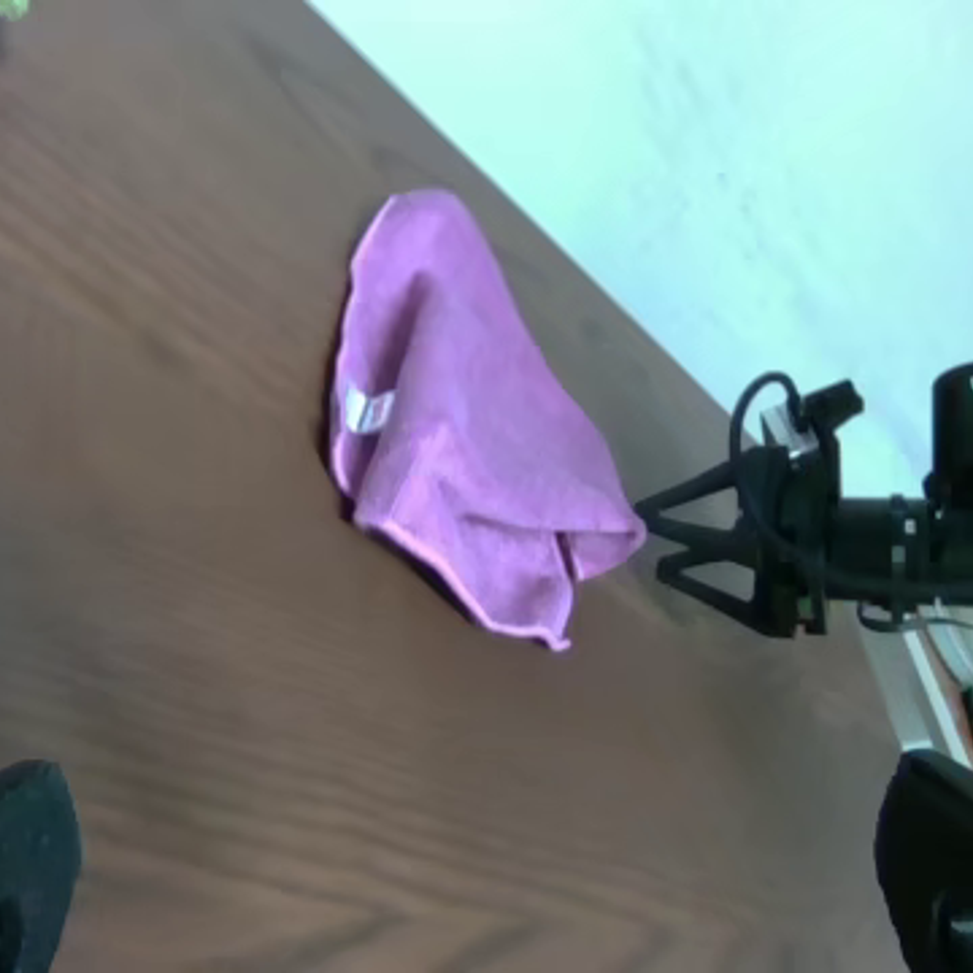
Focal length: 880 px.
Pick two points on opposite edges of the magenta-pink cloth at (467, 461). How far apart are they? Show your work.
Real size ≈ 21.3 cm
Edge pixels: (351, 263), (564, 627)
Size in pixels = √((564 - 351)² + (627 - 263)²) = 422 px
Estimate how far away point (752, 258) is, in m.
0.829
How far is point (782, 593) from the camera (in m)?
0.471
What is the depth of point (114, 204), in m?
0.331
